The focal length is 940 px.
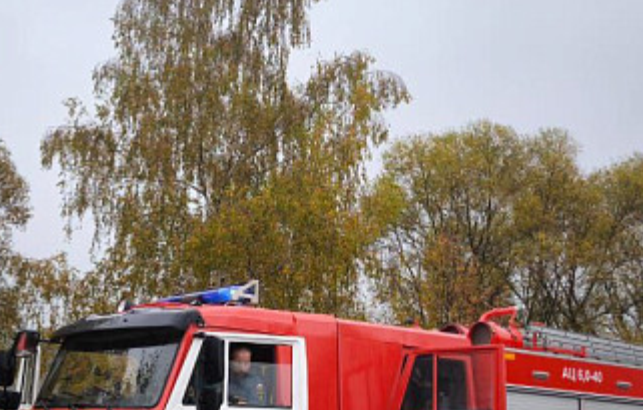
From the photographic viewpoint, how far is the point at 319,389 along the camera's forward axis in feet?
24.7

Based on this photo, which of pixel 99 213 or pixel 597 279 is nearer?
pixel 99 213

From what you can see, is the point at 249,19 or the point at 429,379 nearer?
the point at 429,379

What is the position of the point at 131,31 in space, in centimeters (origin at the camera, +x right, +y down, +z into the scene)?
(-394, -358, 1977)

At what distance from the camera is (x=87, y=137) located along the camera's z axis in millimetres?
18211

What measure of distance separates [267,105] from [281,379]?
11.7m

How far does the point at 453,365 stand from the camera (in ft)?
26.7

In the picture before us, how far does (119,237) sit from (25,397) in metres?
8.40

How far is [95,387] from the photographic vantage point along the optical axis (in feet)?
23.8

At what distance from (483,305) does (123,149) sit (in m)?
9.75

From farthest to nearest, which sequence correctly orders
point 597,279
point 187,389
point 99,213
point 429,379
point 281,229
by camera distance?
1. point 597,279
2. point 99,213
3. point 281,229
4. point 429,379
5. point 187,389

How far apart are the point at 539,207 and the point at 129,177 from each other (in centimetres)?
1573

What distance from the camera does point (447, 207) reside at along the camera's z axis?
29.9 meters

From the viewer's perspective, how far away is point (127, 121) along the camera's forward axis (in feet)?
59.6

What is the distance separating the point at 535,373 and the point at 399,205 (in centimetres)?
982

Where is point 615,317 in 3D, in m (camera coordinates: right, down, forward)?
(9.46, 3.64, 30.69)

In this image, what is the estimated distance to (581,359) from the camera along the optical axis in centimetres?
876

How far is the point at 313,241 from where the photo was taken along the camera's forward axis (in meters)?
15.1

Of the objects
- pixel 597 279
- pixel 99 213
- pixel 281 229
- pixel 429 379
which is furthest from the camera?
pixel 597 279

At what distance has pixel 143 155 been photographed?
1762 cm

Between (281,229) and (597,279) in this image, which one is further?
(597,279)

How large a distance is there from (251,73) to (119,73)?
2662 mm

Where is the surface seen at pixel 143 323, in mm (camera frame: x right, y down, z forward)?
(-1377, 911, 7179)
